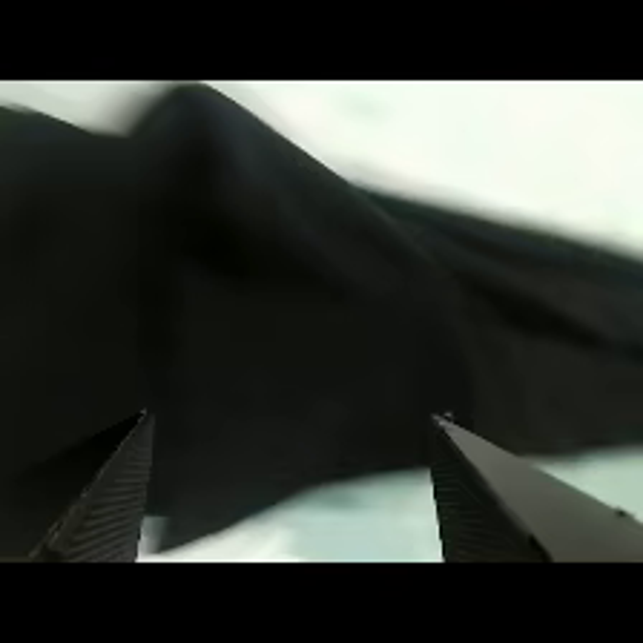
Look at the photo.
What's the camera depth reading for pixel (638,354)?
18.3 in

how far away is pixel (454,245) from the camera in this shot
14.9 in

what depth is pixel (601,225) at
18.1 in

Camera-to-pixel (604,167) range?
17.8 in

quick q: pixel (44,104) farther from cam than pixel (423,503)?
No

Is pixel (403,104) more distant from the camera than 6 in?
Yes

